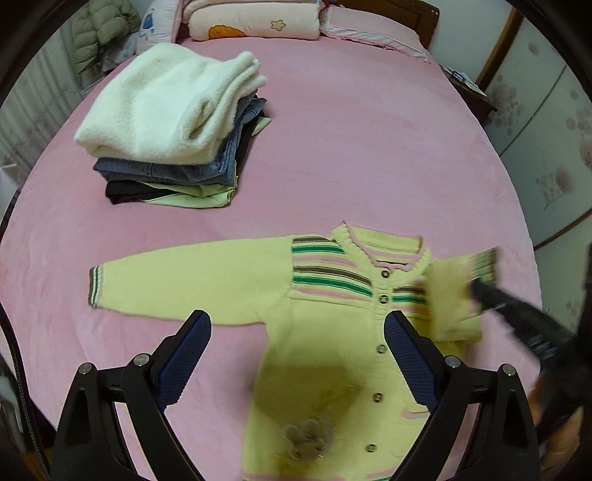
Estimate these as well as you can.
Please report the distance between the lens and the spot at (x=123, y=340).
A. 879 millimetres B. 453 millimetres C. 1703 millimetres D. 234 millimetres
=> D
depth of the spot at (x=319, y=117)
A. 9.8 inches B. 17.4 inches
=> B
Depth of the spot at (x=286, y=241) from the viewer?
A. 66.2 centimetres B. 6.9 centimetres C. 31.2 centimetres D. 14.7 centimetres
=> C
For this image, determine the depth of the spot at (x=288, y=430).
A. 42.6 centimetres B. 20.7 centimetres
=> B
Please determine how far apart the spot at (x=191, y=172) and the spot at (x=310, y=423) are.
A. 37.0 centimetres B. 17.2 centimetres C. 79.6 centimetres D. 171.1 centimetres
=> A
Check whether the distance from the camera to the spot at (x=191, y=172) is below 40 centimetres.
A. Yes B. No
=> A
